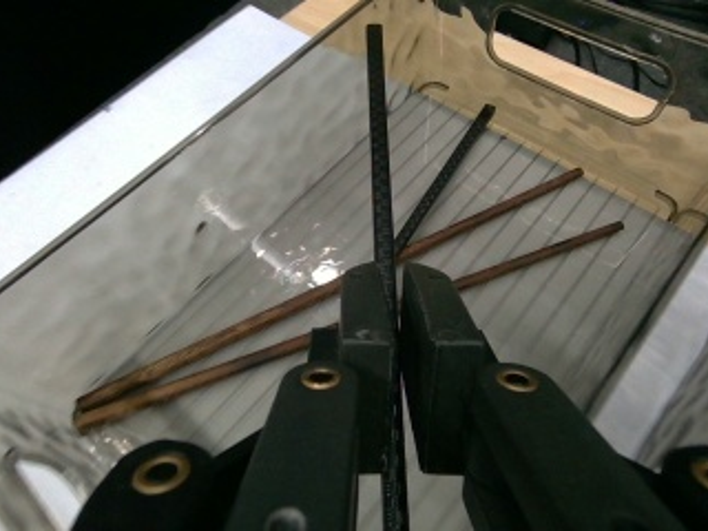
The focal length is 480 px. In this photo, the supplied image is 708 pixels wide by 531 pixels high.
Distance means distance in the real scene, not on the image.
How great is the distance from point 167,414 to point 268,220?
0.327ft

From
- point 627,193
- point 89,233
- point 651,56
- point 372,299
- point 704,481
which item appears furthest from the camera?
point 627,193

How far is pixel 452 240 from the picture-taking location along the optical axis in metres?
0.227

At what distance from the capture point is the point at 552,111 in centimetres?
23.9

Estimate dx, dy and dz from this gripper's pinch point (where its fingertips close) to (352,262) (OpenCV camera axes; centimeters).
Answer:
(-0.7, -0.8, 11.3)

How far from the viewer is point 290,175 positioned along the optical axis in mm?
231

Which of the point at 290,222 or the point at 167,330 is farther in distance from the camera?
the point at 290,222

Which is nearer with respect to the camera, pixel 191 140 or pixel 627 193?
pixel 191 140

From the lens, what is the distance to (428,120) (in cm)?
26.6

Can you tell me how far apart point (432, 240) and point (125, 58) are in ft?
0.885

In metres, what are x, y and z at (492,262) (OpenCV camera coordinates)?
(0.063, -0.002, 0.220)

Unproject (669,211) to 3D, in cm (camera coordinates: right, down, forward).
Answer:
(14.5, -2.5, 22.3)

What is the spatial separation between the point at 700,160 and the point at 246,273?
202 mm

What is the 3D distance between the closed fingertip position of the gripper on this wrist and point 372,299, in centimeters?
2.6

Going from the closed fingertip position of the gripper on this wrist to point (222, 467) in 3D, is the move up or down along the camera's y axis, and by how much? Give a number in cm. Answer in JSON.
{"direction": "down", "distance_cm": 1.8}

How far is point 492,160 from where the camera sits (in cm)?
24.9

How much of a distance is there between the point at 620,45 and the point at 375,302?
17.9cm

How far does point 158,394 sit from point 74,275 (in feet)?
0.195

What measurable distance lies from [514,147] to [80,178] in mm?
239

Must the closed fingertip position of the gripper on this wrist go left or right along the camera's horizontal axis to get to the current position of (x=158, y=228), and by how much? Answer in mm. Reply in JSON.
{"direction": "left", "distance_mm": 82}

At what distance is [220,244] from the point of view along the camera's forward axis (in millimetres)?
218

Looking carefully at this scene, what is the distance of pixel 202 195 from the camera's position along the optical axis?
0.193 metres

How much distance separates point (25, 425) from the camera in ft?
0.531

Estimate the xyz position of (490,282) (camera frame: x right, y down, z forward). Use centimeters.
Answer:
(6.0, 0.7, 21.6)

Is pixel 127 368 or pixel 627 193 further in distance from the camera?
pixel 627 193

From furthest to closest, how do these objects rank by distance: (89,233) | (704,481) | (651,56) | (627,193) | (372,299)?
1. (627,193)
2. (651,56)
3. (89,233)
4. (372,299)
5. (704,481)

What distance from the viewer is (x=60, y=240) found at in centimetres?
15.5
